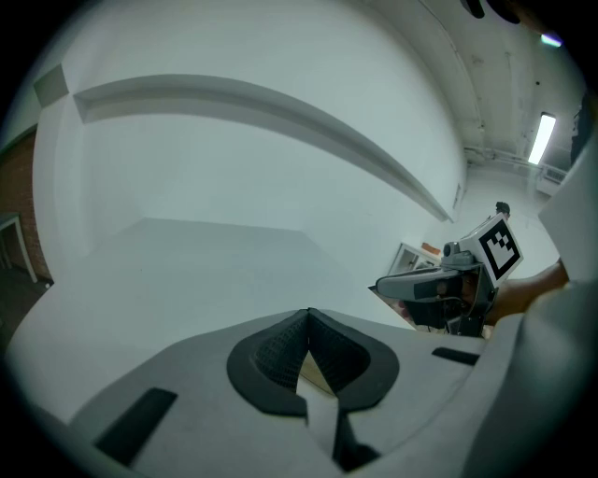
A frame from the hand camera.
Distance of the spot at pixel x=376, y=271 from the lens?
180.6 centimetres.
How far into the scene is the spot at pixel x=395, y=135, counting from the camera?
93.1 centimetres.
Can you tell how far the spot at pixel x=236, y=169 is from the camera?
75.4 centimetres.
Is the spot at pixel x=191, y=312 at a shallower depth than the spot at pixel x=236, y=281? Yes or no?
Yes.
